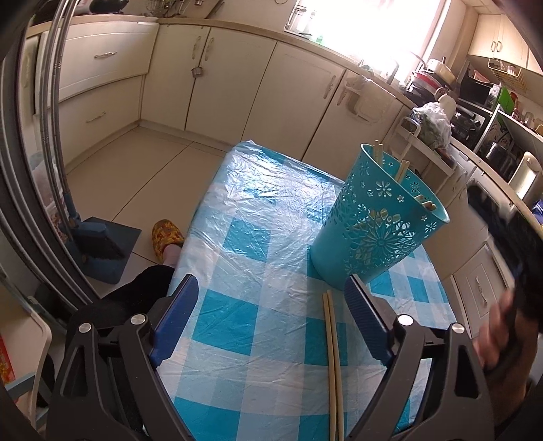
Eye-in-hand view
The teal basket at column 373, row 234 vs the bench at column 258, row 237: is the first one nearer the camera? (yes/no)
Yes.
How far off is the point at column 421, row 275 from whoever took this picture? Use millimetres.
339 millimetres.
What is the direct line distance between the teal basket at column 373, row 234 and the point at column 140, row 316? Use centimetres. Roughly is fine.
20 centimetres.
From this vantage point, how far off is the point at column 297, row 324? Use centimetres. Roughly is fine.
20 centimetres.
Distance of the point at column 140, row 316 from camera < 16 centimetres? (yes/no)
Yes.
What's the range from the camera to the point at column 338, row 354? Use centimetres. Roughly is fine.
18 centimetres.
